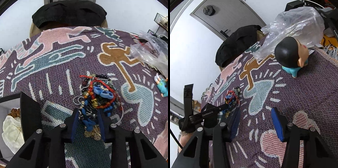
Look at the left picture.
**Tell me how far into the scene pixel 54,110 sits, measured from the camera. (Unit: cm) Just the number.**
13.0

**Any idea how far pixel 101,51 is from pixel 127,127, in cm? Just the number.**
20.8

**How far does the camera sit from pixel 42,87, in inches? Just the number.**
6.0

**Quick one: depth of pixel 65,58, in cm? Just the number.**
19.2

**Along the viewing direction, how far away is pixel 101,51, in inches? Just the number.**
8.6

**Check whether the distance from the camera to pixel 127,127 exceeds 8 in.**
No

